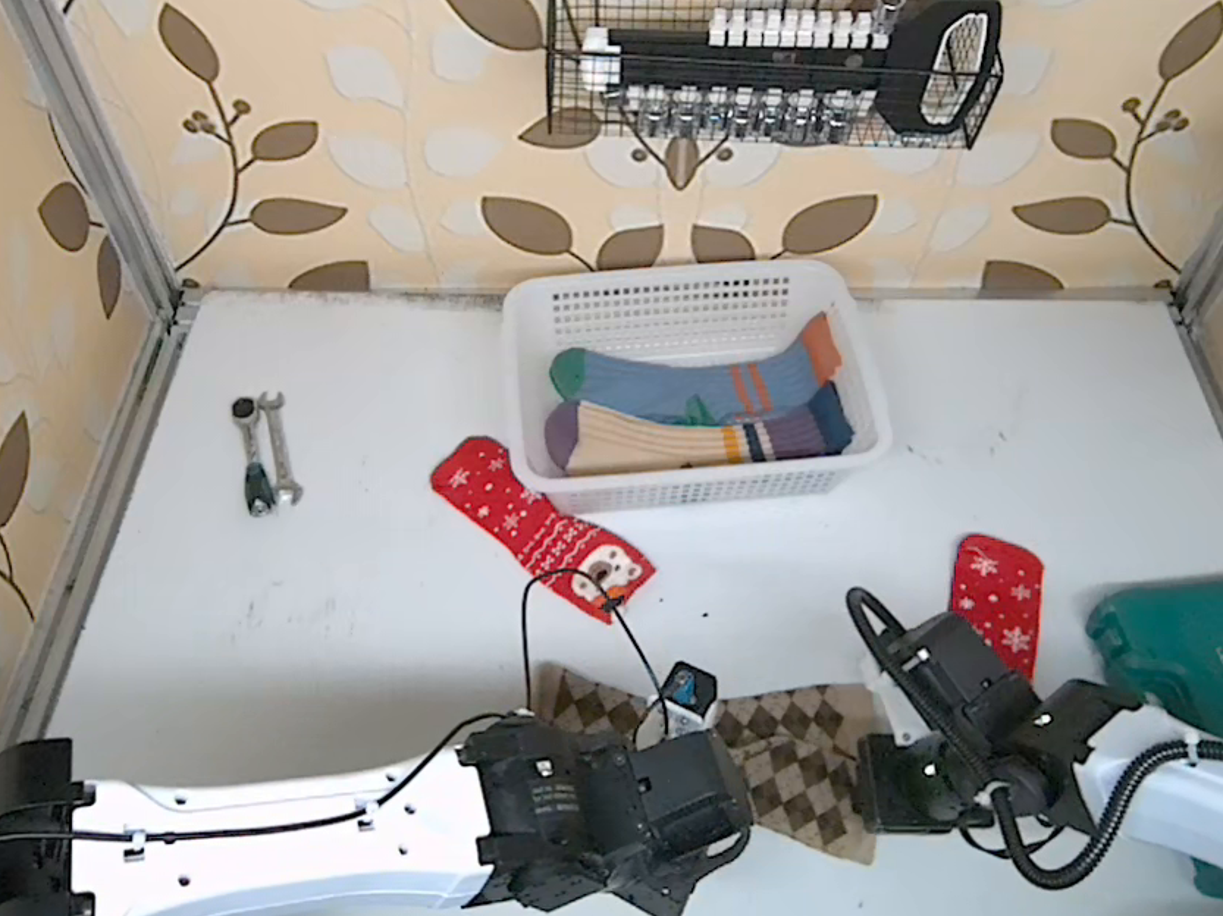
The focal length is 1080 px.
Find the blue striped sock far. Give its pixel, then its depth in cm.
(811, 357), 110.1 cm
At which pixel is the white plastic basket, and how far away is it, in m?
(626, 386), 1.125 m
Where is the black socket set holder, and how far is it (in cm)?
(934, 56), 85.2 cm
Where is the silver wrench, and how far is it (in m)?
(270, 405), 1.131 m
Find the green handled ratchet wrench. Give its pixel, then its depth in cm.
(262, 495), 104.6 cm
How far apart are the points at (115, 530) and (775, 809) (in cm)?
66.5
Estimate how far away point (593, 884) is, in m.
0.541
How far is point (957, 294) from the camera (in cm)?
126.6
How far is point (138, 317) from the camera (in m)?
1.249
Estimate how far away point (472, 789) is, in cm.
52.1
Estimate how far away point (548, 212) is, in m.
1.186
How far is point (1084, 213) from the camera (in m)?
1.179
